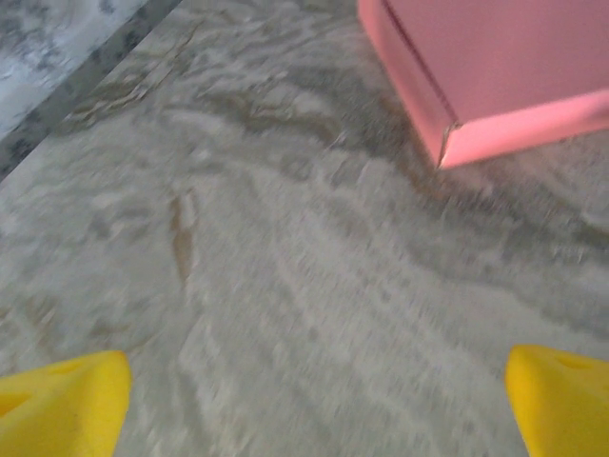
**Question:** Am I, at my fingertips, closer than 11 centimeters to the pink slab? (yes/no)
**Answer:** No

